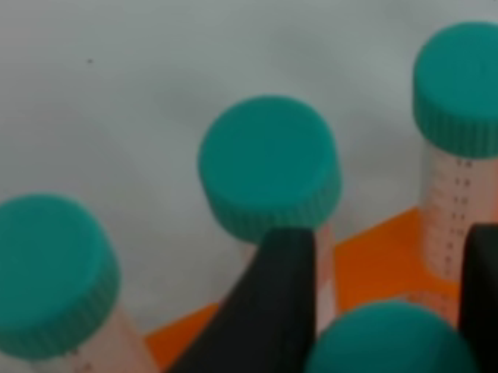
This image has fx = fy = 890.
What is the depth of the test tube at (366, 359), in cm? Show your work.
Real span ~ 1.9 cm
Edges: (308, 359), (472, 359)
Span in the image = 472 - 308 = 164 px
Distance from the camera = focal length * real span / span in the image = 890 * 1.9 / 164 = 10.3 cm
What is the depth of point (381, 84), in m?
0.307
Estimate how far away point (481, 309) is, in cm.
10.5
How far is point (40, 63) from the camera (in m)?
0.314
